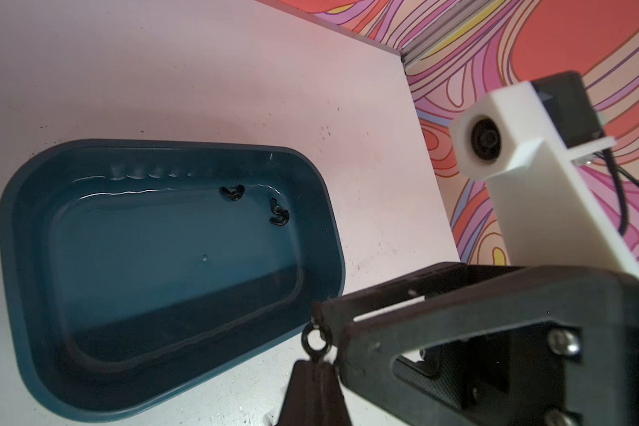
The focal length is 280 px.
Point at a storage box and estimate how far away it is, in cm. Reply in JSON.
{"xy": [8, 235], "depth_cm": 14.8}
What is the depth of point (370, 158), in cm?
48.3
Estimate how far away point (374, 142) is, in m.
0.500
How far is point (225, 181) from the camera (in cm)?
29.1
